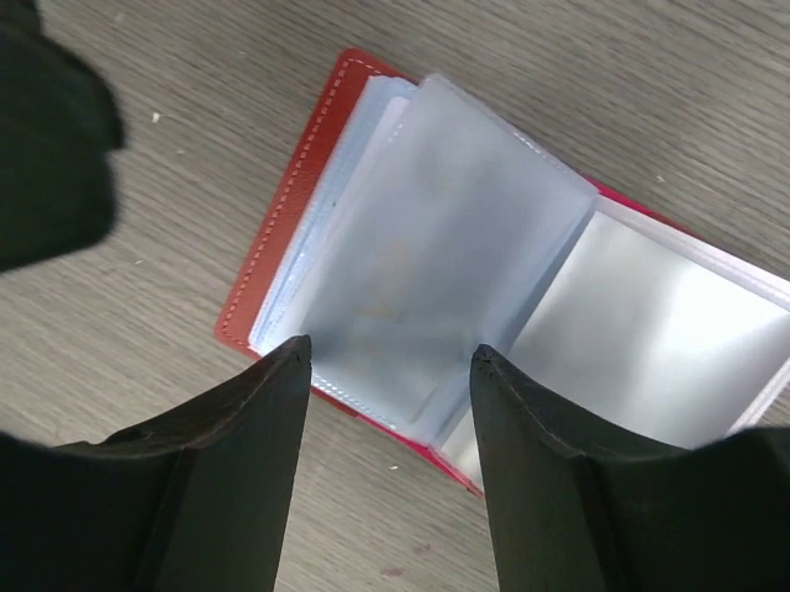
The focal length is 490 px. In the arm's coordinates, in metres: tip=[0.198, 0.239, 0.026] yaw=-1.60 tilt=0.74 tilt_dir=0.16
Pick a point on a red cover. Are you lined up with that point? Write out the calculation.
Red cover: pixel (354, 67)
Going straight down, the gripper lands at: (388, 353)
Gap right in the picture ≈ -0.013 m
Gap up in the picture ≈ 0.087 m
Picture right, in the arm's axes = (cos(yaw), sin(yaw)) = (cos(-1.60), sin(-1.60)) = (-0.029, -1.000)
Picture up, in the arm's axes = (-sin(yaw), cos(yaw)) = (1.000, -0.029)
Move = gap right × picture right + gap up × picture up = -0.013 × (-0.029, -1.000) + 0.087 × (1.000, -0.029) = (0.087, 0.010) m
Goal = tip + move = (0.198, 0.239) + (0.087, 0.010) = (0.285, 0.249) m
Length of the move = √(0.087² + 0.010²) = 0.088 m
Lined up (within 0.02 m)? 0.088 ≥ 0.02, so no
